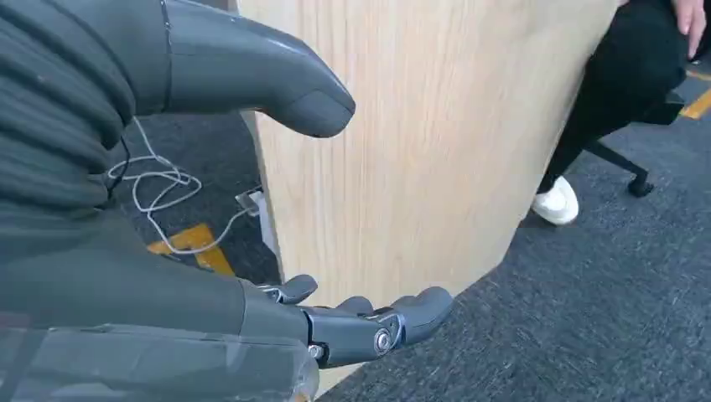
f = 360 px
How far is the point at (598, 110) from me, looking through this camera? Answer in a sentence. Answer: That's 64.5 cm.
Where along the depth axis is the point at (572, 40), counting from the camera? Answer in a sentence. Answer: The point at (572, 40) sits about 54.3 cm away.
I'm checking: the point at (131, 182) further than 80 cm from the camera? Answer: Yep
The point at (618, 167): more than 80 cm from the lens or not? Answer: Yep
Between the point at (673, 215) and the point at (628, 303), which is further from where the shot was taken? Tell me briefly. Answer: Farther: the point at (673, 215)
